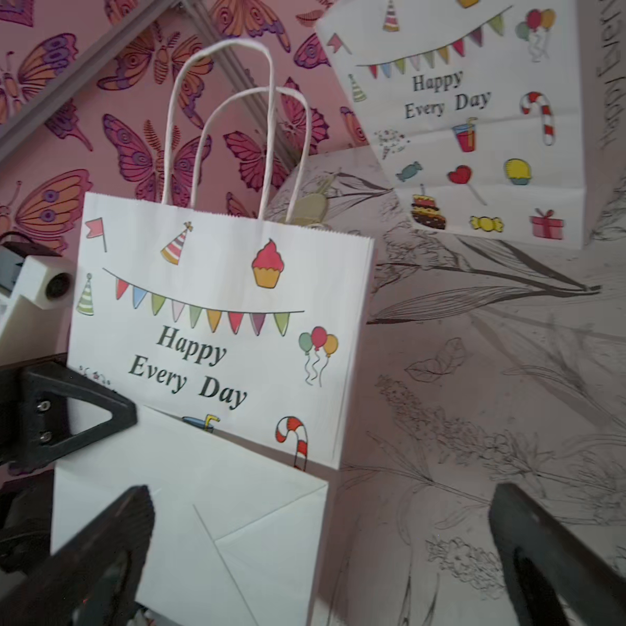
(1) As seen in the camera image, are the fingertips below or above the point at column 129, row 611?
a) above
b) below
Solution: a) above
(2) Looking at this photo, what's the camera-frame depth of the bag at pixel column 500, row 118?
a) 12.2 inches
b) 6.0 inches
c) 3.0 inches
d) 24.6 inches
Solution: a) 12.2 inches
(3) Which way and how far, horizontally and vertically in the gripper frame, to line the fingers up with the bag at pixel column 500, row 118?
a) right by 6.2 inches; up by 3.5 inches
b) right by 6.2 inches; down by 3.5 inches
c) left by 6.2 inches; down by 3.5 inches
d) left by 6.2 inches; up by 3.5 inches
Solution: a) right by 6.2 inches; up by 3.5 inches
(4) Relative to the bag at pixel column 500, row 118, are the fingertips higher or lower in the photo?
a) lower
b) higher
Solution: a) lower
